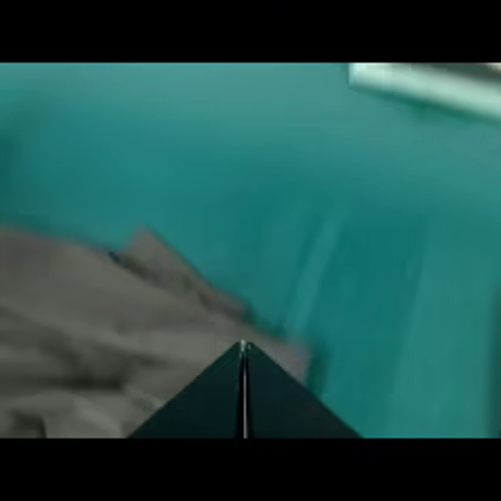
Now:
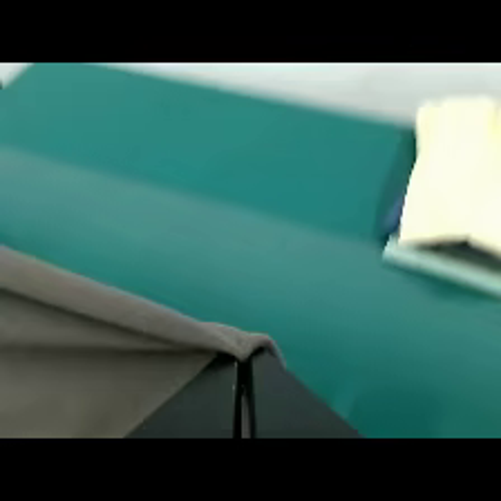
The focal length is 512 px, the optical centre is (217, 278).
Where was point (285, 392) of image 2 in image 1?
on the gripper
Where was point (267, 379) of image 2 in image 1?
on the gripper
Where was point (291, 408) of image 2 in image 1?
on the gripper
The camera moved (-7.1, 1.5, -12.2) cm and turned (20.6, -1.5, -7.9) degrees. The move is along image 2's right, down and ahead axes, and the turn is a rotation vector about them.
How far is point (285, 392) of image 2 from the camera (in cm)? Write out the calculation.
In image 1: it moves with the camera, so can't triangulate
Estimated depth: about 12.6 cm
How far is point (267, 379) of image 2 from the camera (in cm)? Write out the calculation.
In image 1: it moves with the camera, so can't triangulate
Estimated depth: about 13.5 cm
